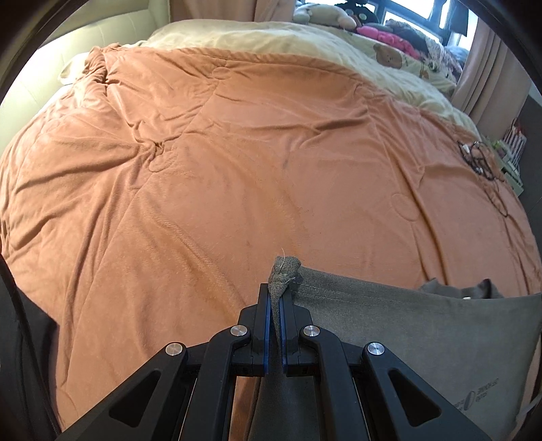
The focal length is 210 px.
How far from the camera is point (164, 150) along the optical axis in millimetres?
284

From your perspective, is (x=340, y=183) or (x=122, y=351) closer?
(x=122, y=351)

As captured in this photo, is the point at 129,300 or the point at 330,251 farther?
the point at 330,251

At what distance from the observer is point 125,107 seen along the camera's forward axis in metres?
0.305

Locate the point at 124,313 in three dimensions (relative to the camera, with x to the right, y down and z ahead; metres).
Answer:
(-0.145, 0.078, 0.156)

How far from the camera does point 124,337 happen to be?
143mm

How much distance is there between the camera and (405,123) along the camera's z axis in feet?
1.322

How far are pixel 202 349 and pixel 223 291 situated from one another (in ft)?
0.383

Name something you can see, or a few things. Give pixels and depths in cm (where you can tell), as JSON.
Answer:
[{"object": "cream blanket", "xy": [288, 41]}, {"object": "orange bedspread", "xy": [237, 163], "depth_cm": 27.6}, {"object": "grey garment", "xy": [406, 325]}]

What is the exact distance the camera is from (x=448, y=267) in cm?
21.1

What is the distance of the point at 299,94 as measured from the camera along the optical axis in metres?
0.415

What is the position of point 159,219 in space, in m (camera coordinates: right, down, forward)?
(-0.131, -0.018, 0.218)

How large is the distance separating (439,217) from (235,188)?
1.058 ft

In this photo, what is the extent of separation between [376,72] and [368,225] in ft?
2.121

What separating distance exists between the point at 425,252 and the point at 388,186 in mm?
119

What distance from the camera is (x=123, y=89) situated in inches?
12.05

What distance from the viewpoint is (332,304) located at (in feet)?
0.447

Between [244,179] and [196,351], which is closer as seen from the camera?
[196,351]
